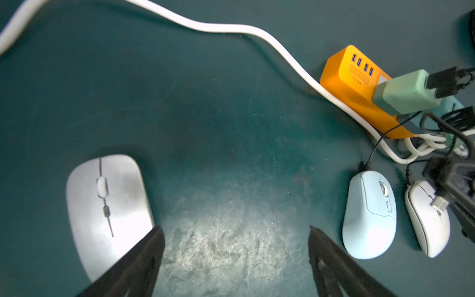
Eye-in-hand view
Could you tell me the side and height adjustment to line the gripper up with the orange power strip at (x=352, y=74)?
a: right: 144 millimetres, then down: 67 millimetres
b: right: 144 millimetres, then up: 67 millimetres
c: left: 144 millimetres, then up: 67 millimetres
d: left: 144 millimetres, then down: 67 millimetres
b
What distance lies between the wireless mouse at (x=431, y=223) and the tips of the gripper?
a: 74 millimetres
b: 156 millimetres
c: 36 millimetres
d: 327 millimetres
d
Tell me whether the jaws would still fall short of the white mouse at (x=104, y=187) once pushed 20 millimetres along their axis.
a: Yes
b: No
a
